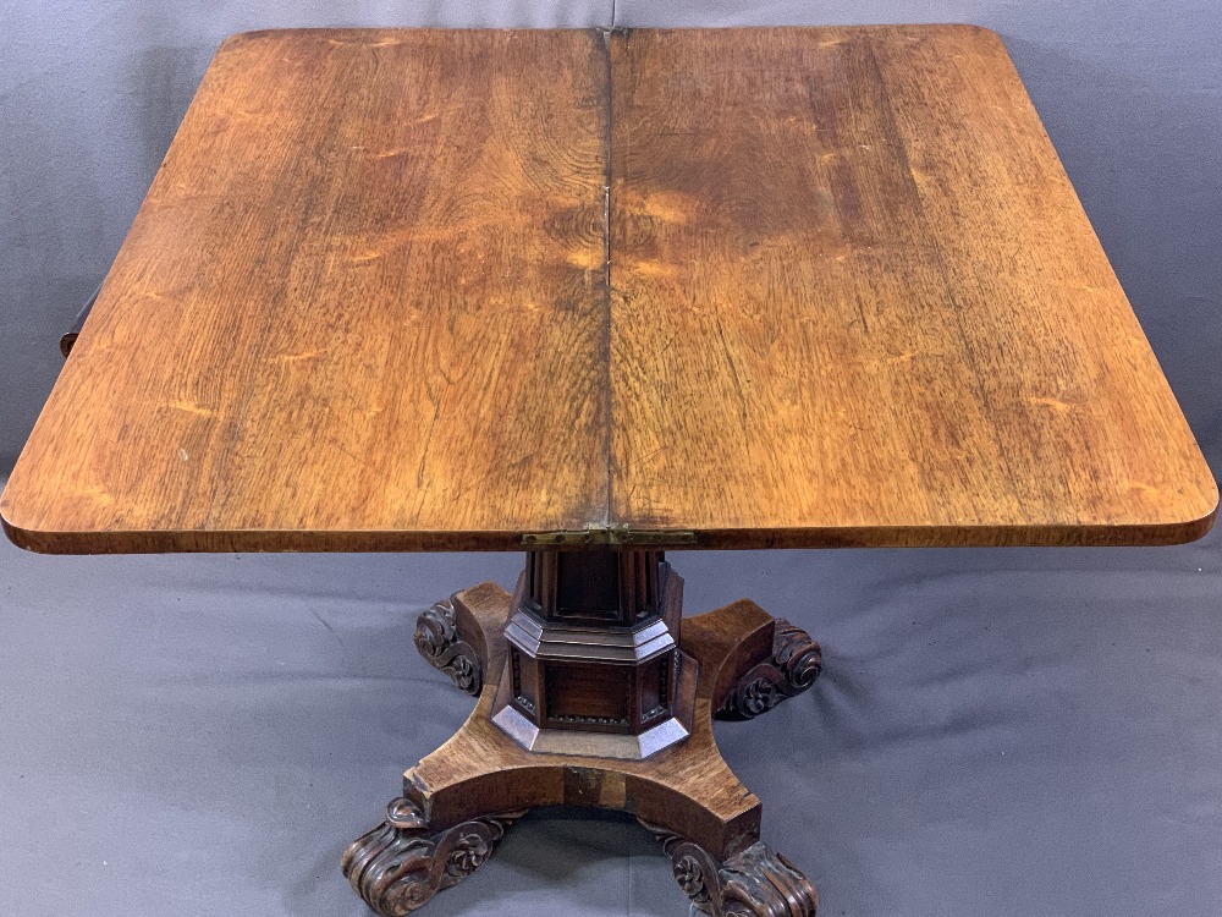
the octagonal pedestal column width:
21 cm
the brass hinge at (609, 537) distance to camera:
180 cm
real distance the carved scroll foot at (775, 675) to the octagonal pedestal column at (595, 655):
33 cm
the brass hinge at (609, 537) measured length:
14 cm
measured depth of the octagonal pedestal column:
232 cm
